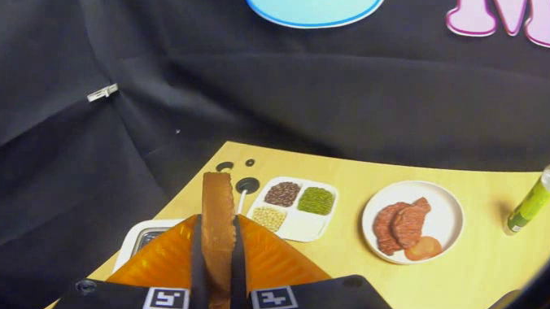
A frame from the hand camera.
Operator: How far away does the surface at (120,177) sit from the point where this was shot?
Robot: It's about 32.2 in away.
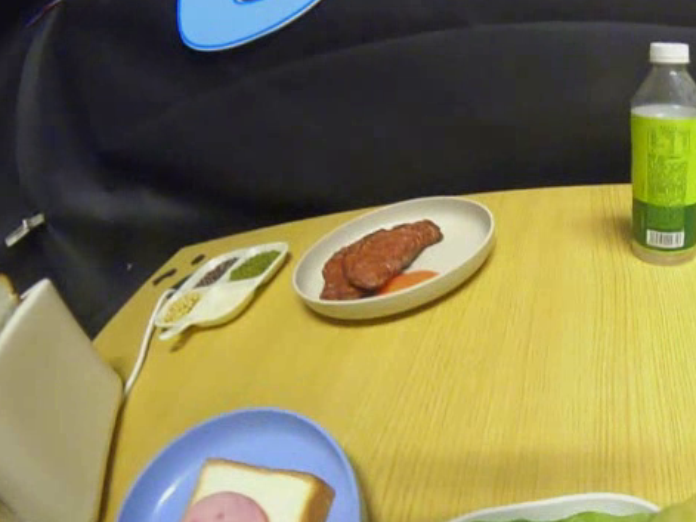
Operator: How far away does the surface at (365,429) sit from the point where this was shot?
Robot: It's about 12.0 in away.
